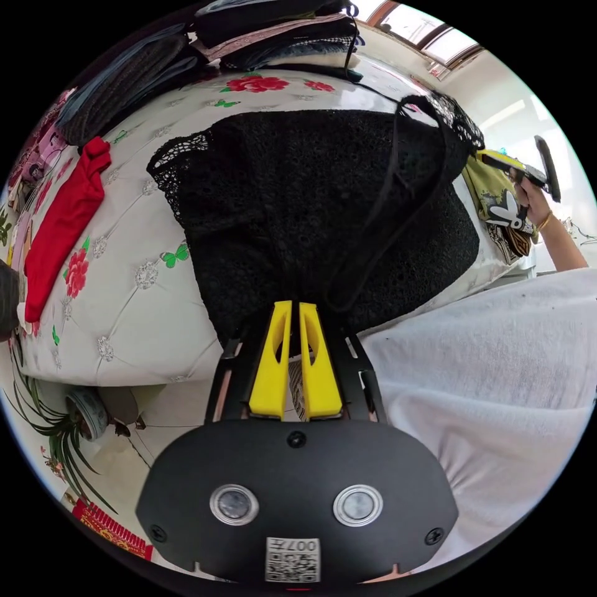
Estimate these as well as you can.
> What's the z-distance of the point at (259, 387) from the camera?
6.7 cm
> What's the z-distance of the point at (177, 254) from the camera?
17.5 cm
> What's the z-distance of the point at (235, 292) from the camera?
16.8 cm
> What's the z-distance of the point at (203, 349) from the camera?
18.1 cm
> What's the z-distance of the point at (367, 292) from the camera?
19.9 cm
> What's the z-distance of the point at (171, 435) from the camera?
79.0 cm
